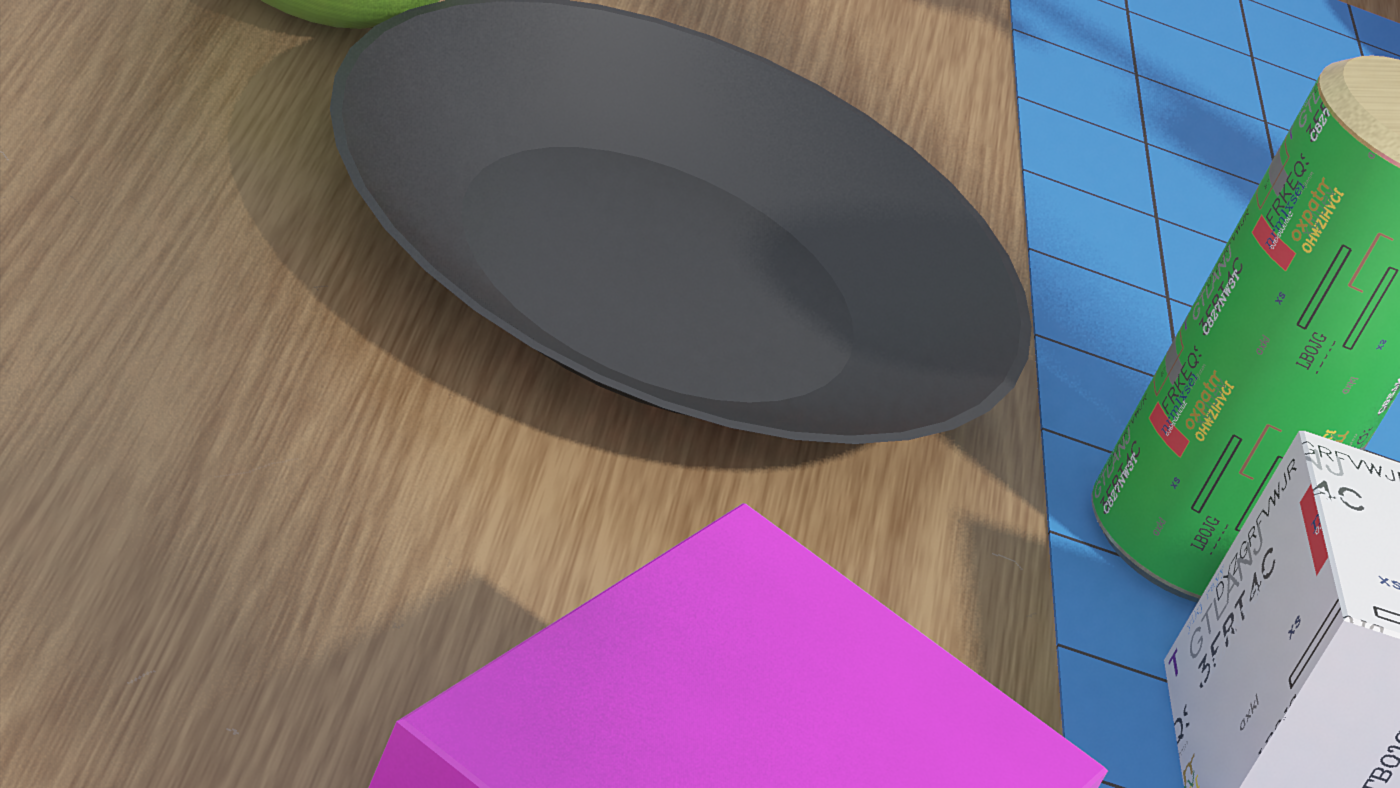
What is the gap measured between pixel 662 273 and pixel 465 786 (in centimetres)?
28.0

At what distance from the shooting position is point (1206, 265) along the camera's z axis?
93.8 cm

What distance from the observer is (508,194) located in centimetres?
82.0

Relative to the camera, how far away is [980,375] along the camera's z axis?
79.9 cm

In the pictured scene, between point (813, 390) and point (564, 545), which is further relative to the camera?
point (813, 390)

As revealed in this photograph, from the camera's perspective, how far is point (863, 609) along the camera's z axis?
639 millimetres

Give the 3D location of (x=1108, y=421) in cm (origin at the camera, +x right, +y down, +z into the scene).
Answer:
(10.8, 0.7, 84.6)

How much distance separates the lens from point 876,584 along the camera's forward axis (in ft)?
2.456

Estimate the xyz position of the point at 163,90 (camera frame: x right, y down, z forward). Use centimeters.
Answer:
(-13.5, -7.6, 80.8)

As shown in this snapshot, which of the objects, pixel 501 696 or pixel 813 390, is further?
pixel 813 390

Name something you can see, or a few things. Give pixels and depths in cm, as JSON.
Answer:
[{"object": "plate", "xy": [681, 220], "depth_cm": 84.2}]

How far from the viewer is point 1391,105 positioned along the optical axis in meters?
0.732

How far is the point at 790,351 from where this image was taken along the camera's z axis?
2.656ft

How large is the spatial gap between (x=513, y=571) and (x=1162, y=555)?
0.173m

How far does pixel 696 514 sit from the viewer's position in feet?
2.443

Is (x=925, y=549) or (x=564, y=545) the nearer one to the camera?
(x=564, y=545)

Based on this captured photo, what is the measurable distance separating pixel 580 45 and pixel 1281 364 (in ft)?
0.732

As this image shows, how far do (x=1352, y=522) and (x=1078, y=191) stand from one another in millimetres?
263
